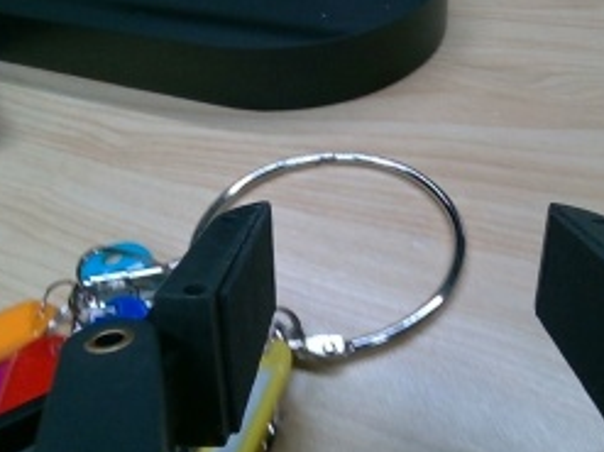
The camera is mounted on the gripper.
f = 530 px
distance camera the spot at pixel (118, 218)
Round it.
About 20 cm.

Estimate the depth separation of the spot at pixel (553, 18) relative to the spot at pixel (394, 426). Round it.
About 12 cm.

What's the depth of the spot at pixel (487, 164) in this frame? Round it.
About 19 cm.

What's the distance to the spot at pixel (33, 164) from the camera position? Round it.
About 23 cm.

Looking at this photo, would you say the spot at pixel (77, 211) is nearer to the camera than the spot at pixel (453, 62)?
Yes.

